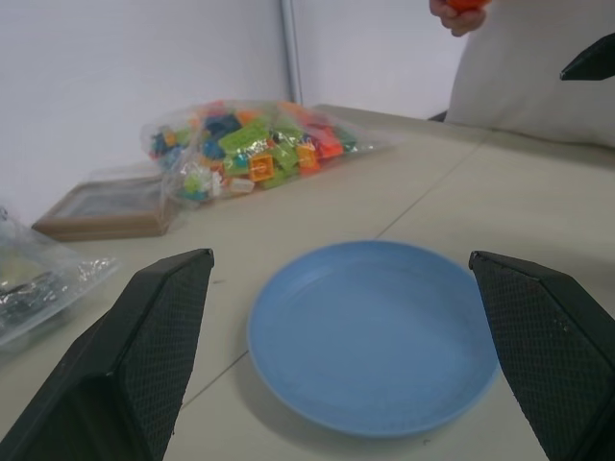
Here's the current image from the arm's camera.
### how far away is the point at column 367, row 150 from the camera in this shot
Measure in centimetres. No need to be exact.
Estimated at 64 cm.

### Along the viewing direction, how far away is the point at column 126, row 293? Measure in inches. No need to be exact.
Close to 3 in.

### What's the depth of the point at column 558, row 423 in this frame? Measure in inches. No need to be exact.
That's 3 in.

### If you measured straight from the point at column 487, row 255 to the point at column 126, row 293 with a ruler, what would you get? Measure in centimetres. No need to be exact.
8 cm

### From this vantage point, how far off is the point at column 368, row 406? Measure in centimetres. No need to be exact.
Roughly 26 cm.

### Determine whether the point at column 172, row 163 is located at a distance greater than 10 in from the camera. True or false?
true

